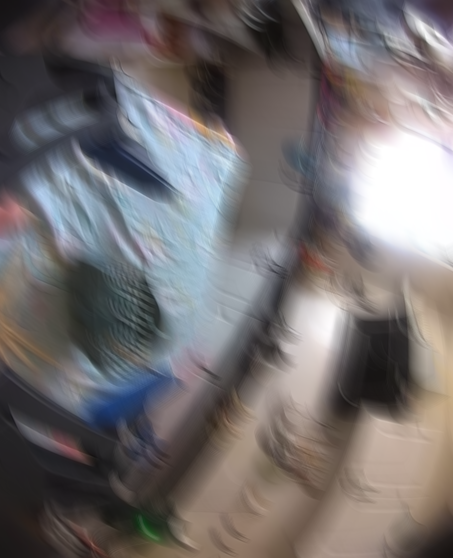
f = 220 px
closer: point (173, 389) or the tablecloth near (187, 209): the tablecloth near (187, 209)
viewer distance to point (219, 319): 101.6 cm
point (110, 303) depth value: 27.2 cm
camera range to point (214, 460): 91.7 cm
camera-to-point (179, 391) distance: 75.1 cm
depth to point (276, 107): 101.5 cm
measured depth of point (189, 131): 39.4 cm
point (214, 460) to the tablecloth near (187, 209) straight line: 129.9 cm
